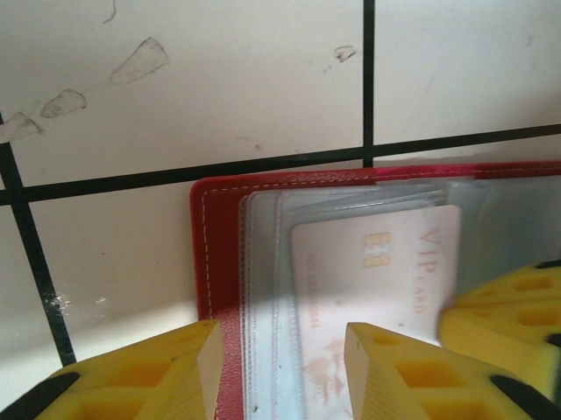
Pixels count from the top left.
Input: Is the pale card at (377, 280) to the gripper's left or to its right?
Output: Right
